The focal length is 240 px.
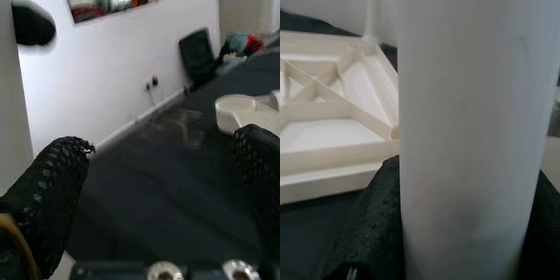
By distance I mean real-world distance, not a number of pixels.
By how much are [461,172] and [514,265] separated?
3.3 centimetres

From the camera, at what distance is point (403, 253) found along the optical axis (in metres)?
0.065

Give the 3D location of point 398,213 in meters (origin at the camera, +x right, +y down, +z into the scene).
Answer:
(-0.006, 0.020, 0.063)

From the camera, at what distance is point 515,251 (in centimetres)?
6.1

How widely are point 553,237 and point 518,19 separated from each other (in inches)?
1.99

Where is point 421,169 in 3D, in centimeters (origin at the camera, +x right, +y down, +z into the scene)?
(0.0, 0.7, 5.6)

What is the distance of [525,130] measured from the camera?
0.054m

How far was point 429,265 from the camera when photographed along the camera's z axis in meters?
0.061

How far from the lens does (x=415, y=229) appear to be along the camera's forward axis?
0.198ft

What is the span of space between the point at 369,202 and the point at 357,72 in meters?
0.427

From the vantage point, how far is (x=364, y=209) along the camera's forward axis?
0.062 m

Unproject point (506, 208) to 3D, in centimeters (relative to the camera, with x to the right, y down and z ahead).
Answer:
(2.1, 1.6, 5.5)

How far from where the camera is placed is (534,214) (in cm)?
6.2

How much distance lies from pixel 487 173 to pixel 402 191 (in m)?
0.023

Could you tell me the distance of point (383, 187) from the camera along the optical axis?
0.226ft

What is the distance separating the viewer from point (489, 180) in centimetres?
5.3
